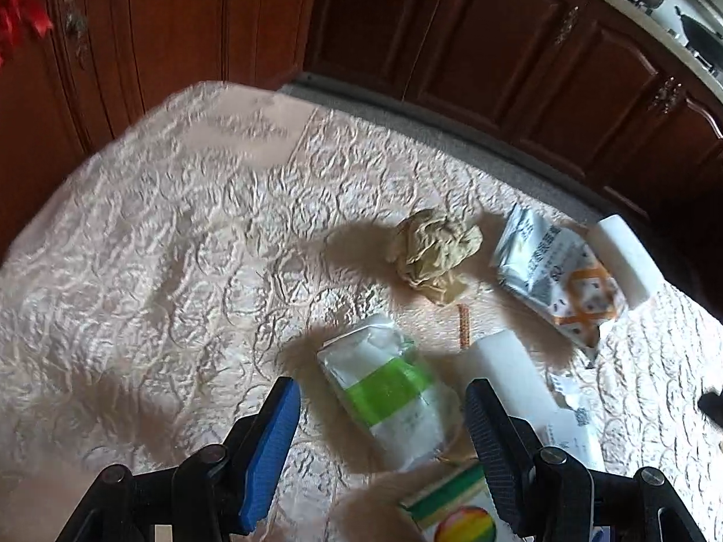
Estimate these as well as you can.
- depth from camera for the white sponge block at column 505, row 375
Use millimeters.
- Roughly 178 millimeters.
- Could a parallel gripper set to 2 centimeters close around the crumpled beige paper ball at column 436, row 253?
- No.
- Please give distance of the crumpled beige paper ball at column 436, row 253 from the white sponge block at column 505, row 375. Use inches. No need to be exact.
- I get 3 inches.
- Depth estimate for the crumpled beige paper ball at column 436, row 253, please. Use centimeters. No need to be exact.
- Somewhere near 20 centimeters.
